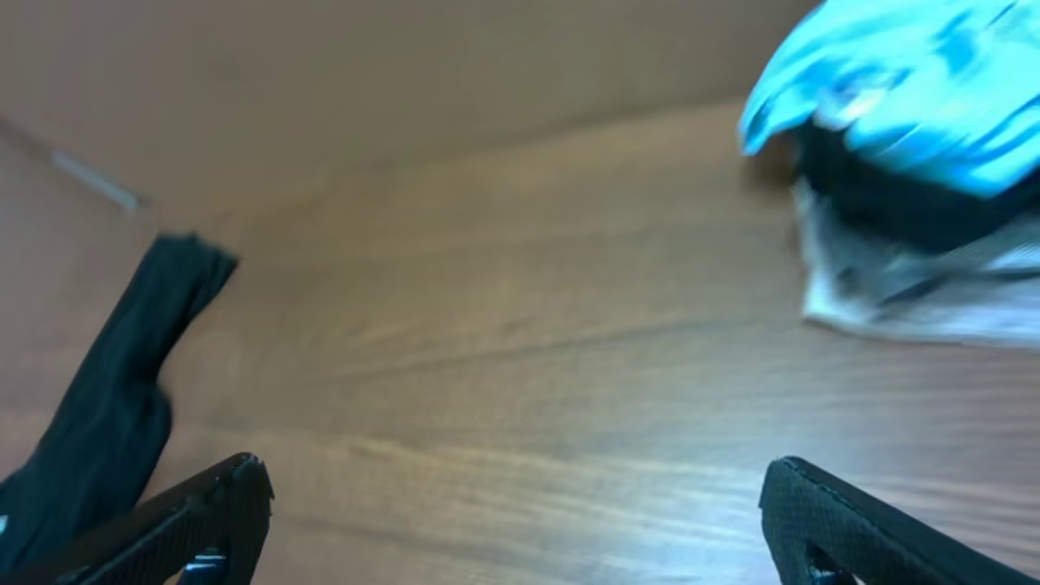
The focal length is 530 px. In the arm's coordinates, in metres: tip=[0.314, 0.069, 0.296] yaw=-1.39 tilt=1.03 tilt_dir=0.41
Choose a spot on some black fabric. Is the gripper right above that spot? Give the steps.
Black fabric: at (922, 213)
Where the gripper would land: (684, 582)
Offset right in the picture ≈ 0.171 m
Offset up in the picture ≈ 0.178 m
Picture right, in the arm's axes = (cos(yaw), sin(yaw)) = (cos(-1.39), sin(-1.39)) = (0.180, -0.984)
Picture up, in the arm's axes = (-sin(yaw), cos(yaw)) = (0.984, 0.180)
Move = offset right × picture right + offset up × picture up = 0.171 × (0.180, -0.984) + 0.178 × (0.984, 0.180) = (0.206, -0.136) m
New position = tip + move = (0.314, 0.069) + (0.206, -0.136) = (0.520, -0.067) m
Length of the move = √(0.206² + (-0.136)²) = 0.247 m
Lined up (within 0.02 m)? 0.247 ≥ 0.02, so no
